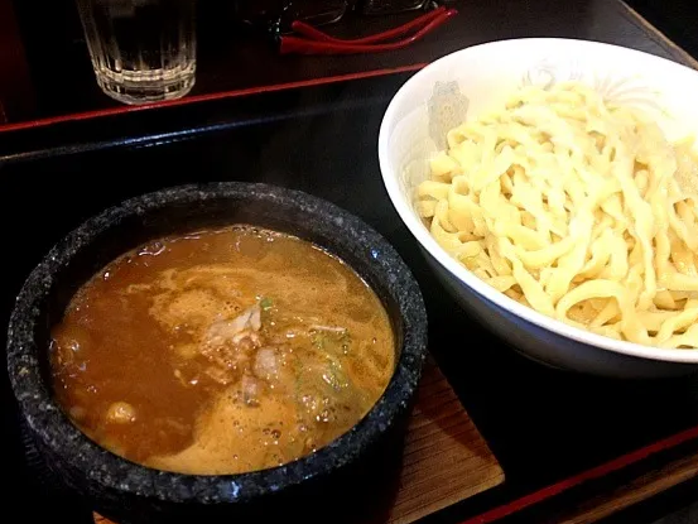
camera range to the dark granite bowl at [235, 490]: 47.1 centimetres.
